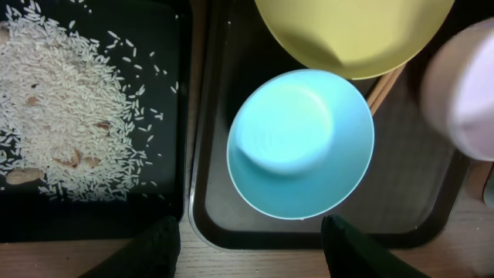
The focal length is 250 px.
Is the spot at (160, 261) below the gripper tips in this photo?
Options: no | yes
yes
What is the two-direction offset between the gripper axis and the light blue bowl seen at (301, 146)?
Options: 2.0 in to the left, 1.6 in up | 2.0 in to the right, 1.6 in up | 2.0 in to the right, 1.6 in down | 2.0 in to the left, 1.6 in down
2.0 in to the right, 1.6 in down
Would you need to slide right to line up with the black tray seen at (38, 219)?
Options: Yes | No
No
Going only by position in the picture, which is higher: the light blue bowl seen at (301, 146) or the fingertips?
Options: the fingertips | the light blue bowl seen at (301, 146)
the light blue bowl seen at (301, 146)
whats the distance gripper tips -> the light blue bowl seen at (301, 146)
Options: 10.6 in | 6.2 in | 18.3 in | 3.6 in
6.2 in
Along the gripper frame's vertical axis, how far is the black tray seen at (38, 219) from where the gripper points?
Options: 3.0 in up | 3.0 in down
3.0 in down
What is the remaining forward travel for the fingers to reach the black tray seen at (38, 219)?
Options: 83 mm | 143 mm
83 mm
